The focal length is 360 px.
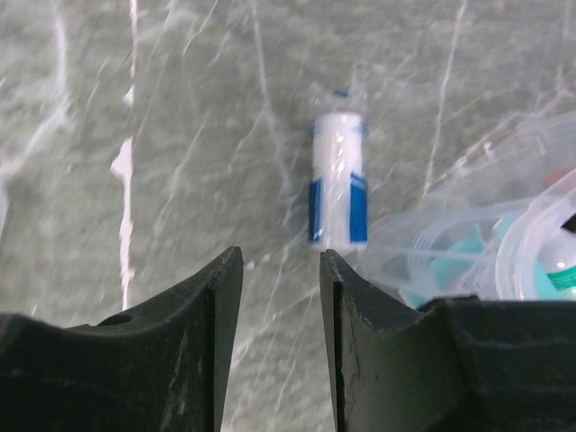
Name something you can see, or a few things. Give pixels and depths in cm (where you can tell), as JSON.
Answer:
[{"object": "clear box", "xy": [504, 243]}, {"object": "desk", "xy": [180, 108], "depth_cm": 20.3}]

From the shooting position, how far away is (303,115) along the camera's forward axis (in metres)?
0.228

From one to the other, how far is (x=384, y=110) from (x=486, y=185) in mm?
106

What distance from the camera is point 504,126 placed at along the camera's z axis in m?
0.287

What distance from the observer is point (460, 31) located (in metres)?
0.274

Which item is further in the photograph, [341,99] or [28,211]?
[341,99]

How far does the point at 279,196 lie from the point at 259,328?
8.1 cm

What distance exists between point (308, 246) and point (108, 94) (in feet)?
0.471

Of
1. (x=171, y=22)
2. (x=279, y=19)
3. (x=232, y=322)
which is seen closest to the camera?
(x=232, y=322)

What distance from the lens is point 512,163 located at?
11.35 inches

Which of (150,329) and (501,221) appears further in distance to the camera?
(501,221)

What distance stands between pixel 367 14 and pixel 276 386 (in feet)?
0.838

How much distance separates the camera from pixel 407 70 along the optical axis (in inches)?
10.09

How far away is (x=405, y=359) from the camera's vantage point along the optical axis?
43mm

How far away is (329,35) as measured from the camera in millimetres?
236

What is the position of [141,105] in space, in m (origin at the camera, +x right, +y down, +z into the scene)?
(-0.085, -0.060, 0.196)

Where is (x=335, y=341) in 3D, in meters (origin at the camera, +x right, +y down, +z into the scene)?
(0.011, 0.033, 0.092)

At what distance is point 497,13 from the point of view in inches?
11.34
